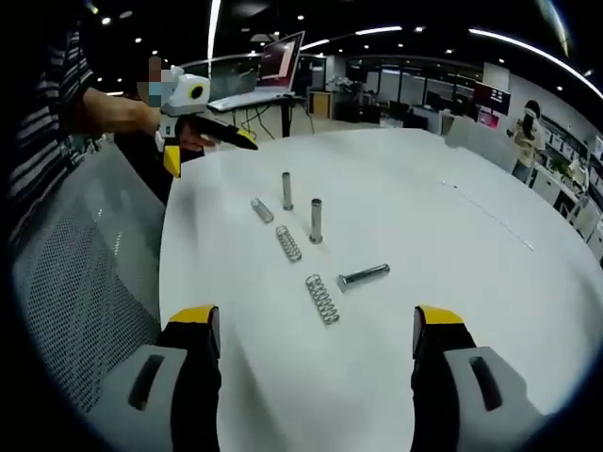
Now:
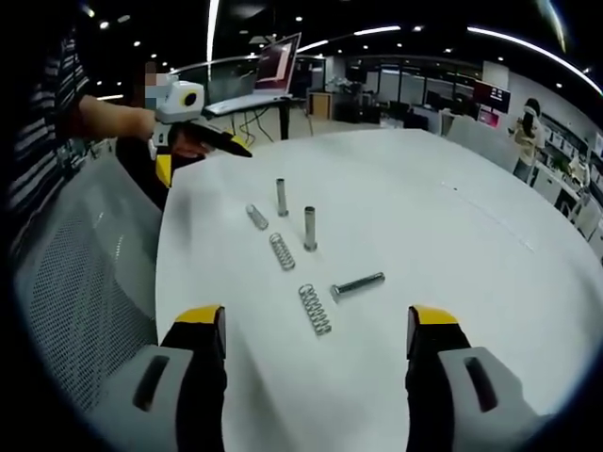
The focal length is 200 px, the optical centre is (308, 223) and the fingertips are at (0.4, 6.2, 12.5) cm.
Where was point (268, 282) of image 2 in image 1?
[274, 274]
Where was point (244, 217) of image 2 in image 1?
[249, 211]
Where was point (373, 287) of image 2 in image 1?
[378, 278]
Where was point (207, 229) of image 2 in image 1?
[212, 223]
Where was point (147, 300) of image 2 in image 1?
[150, 295]
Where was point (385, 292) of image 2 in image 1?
[390, 283]
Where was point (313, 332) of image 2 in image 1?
[321, 322]
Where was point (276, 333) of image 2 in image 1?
[283, 324]
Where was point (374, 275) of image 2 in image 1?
[379, 266]
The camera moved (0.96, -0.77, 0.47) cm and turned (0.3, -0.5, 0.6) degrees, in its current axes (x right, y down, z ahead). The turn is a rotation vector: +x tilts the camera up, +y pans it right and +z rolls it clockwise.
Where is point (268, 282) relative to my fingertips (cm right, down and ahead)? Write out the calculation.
In image 1: (274, 274)
Lens distortion: small
Without the rotation = (274, 274) rotated by (-0.3, 0.5, -0.6) degrees = (276, 275)
Parallax in x = 276 - 268 = 8 px, too small to triangulate
Depth by eye ≈ 20.8 cm
Right of the camera ≈ -4.4 cm
Down from the camera ≈ 6.5 cm
From the fingertips = (right, down, depth) - fingertips = (-4.4, 6.5, 20.8) - (0.4, 6.2, 12.5) = (-4.8, 0.3, 8.3) cm
Between the fingers? no
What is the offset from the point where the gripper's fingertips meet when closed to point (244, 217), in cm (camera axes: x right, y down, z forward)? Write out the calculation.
In image 1: (249, 211)
Lens distortion: small
Without the rotation = (249, 211) rotated by (-0.3, 0.5, -0.6) degrees = (251, 213)
Parallax in x = 251 - 244 = 7 px, too small to triangulate
Depth by eye ≈ 29.9 cm
Right of the camera ≈ -10.0 cm
Down from the camera ≈ -0.9 cm
From the fingertips = (right, down, depth) - fingertips = (-10.0, -0.9, 29.9) - (0.4, 6.2, 12.5) = (-10.4, -7.1, 17.4) cm
Between the fingers? no
